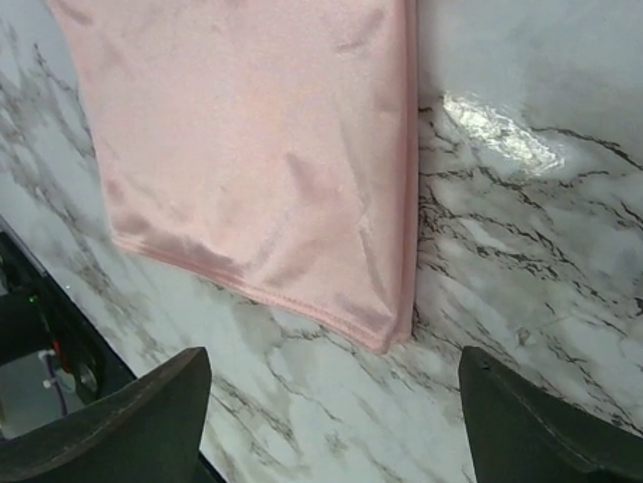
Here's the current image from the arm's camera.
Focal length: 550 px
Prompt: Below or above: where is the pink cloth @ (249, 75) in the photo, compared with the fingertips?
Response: above

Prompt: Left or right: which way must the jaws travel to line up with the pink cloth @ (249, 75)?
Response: left

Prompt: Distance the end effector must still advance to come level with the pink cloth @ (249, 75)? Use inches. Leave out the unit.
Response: 5.6

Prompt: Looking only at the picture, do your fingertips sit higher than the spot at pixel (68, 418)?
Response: yes

